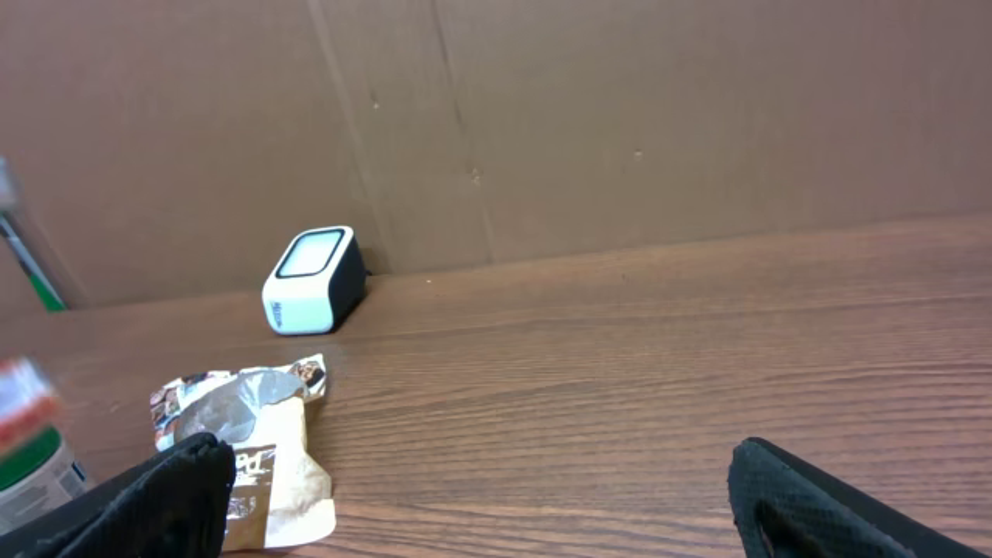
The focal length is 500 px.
Question: How far is the green lid at (42, 442) from where the fingertips are?
Answer: 42 centimetres

